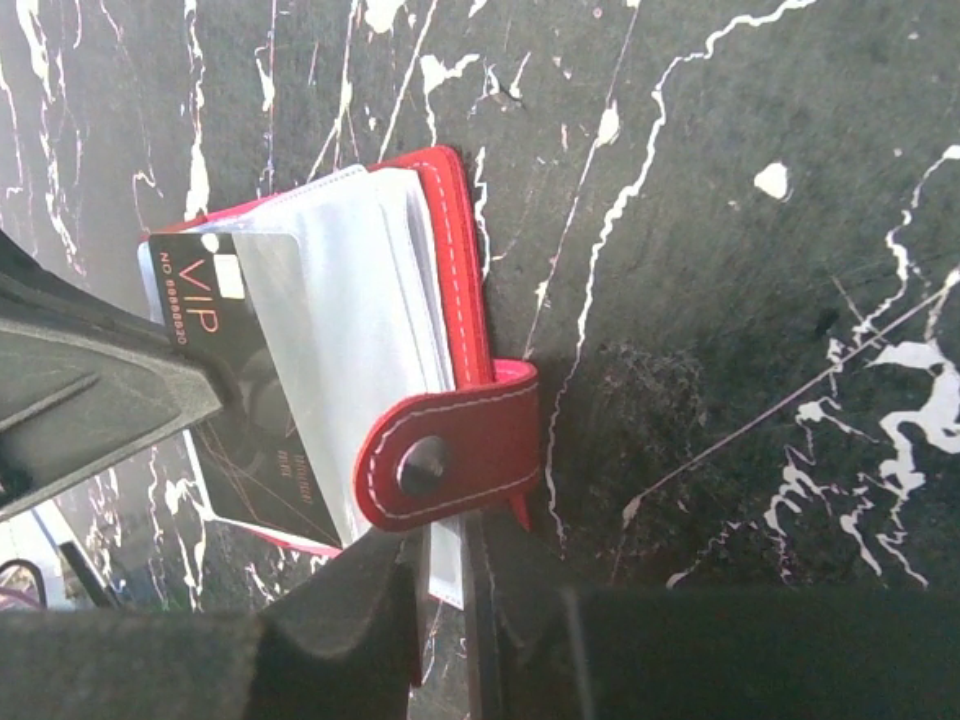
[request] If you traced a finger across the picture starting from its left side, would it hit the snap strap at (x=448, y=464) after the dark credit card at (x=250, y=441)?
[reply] yes
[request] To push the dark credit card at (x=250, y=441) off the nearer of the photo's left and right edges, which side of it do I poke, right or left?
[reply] right
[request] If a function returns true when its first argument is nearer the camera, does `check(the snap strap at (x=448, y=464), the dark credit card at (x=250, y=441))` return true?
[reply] yes
